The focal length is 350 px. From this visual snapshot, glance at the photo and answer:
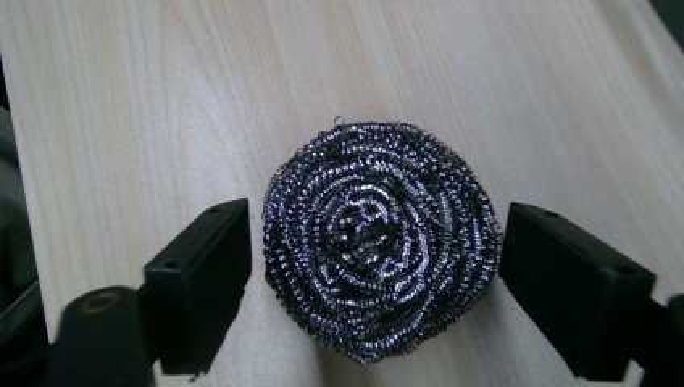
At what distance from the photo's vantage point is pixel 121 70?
134 mm

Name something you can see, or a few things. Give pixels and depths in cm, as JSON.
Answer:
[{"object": "round steel-wool scourer", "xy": [379, 242], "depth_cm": 8.0}]

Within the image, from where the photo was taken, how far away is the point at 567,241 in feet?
0.228

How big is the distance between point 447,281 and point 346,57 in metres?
0.087

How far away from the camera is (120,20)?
13.7 centimetres

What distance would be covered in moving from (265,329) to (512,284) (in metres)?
0.077

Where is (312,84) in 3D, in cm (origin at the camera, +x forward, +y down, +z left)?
(12.7, -3.9, 1.1)

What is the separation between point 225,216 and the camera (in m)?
0.082

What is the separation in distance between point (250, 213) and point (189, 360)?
0.206ft

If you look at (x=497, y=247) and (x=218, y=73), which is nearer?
(x=497, y=247)

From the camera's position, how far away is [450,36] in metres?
0.125

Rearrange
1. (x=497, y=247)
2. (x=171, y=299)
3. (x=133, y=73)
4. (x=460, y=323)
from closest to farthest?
(x=171, y=299) → (x=497, y=247) → (x=460, y=323) → (x=133, y=73)

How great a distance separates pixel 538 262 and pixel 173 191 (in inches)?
4.55

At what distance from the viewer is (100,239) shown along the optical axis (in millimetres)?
125

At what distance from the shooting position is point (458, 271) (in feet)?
0.264

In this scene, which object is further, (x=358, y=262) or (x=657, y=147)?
(x=657, y=147)

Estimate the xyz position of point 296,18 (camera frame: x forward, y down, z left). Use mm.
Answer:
(131, -66, 17)

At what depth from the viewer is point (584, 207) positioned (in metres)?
0.113
